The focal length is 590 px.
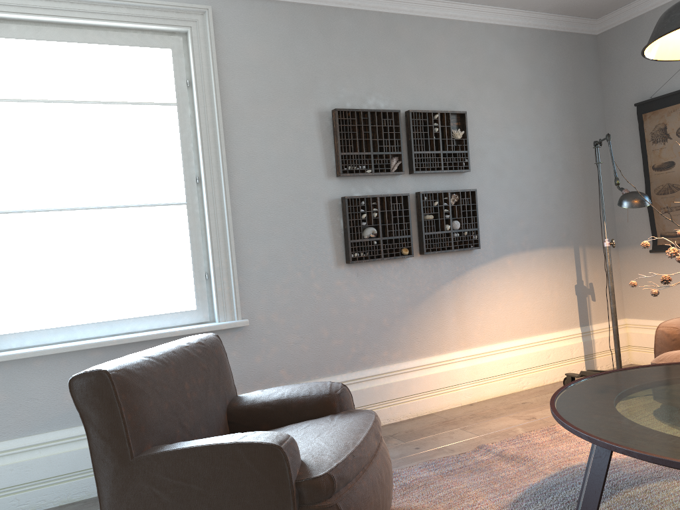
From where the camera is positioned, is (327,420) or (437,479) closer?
(327,420)

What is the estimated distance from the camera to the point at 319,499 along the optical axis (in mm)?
1772

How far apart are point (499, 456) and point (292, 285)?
1473 mm

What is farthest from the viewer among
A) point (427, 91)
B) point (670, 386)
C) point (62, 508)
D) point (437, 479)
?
point (427, 91)

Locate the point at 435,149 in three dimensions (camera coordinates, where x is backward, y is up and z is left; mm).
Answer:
(-3991, 687, -650)

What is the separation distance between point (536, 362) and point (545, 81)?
6.93 feet

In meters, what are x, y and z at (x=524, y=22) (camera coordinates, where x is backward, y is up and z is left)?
(-4.38, 1.70, -1.37)

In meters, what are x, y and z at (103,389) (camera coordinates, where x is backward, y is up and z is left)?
(-1.92, -0.45, 0.77)

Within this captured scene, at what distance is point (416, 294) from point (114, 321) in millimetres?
1863

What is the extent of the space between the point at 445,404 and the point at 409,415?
0.29 m

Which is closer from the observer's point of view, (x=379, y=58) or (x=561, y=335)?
(x=379, y=58)

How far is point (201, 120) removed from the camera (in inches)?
130

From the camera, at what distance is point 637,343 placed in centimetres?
461

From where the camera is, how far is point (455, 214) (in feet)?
13.1

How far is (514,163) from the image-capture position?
4309 mm

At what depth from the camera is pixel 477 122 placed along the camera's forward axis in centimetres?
418

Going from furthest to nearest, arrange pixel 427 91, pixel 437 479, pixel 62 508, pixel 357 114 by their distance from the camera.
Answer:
1. pixel 427 91
2. pixel 357 114
3. pixel 62 508
4. pixel 437 479

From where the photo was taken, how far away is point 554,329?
4401mm

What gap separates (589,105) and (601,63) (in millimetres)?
382

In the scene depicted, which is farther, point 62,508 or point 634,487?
point 62,508

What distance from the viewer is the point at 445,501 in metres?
2.44

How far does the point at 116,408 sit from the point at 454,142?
2.86 meters

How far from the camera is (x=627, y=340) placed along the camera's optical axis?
184 inches
